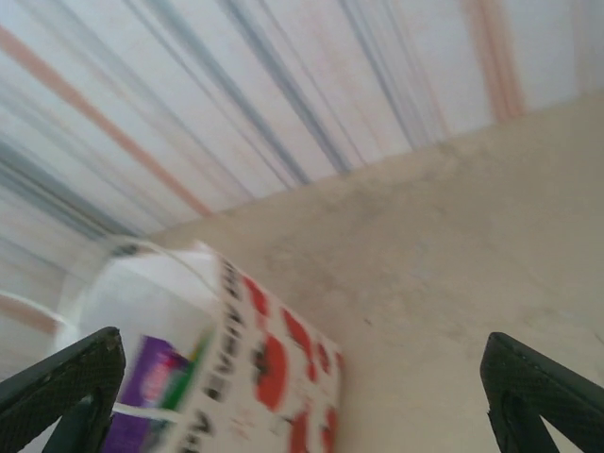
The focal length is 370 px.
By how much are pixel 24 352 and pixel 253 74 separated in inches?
28.74

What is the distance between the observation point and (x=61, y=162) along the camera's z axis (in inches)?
30.96

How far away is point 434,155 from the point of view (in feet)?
1.869

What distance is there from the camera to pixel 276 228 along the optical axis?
681mm

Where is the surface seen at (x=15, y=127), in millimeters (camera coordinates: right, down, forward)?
(-557, -189, 722)

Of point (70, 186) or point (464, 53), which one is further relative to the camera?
point (70, 186)

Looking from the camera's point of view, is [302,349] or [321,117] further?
[321,117]

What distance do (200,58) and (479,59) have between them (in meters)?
0.383

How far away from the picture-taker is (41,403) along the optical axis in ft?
0.214

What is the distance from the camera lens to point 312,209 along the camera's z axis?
0.656m

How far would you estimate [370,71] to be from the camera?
512mm

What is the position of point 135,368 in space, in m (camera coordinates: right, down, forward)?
(-0.125, 0.110, 0.282)

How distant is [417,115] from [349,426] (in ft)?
1.411

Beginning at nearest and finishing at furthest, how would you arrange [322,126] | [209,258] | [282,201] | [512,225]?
[209,258], [512,225], [322,126], [282,201]

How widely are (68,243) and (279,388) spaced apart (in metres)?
0.797

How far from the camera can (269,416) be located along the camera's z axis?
0.276 metres

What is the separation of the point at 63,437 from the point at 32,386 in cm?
2.0

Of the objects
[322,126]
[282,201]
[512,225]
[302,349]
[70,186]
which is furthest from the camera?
[70,186]

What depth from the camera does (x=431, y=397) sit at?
0.377 m

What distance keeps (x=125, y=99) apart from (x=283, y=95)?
10.81 inches

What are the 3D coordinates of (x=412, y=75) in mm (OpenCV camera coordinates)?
(155, -204, 506)

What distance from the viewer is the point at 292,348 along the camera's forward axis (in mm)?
329

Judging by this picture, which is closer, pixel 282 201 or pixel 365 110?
pixel 365 110
